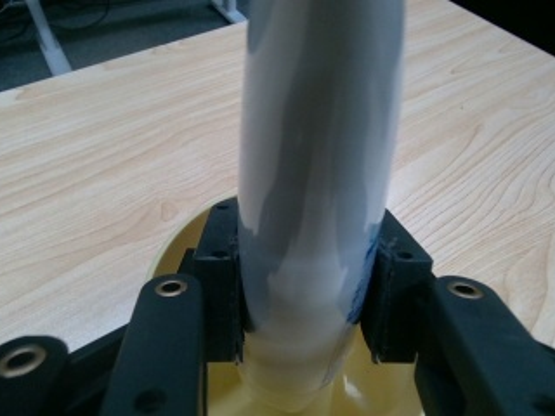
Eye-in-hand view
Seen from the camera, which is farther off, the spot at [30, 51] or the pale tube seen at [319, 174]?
the spot at [30, 51]
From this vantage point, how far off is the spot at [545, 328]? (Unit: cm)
22 cm
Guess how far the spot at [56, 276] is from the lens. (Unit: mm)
207 mm
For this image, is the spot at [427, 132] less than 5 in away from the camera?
no
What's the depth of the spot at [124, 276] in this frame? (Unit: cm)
21 cm
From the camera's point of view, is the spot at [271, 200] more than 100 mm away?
no
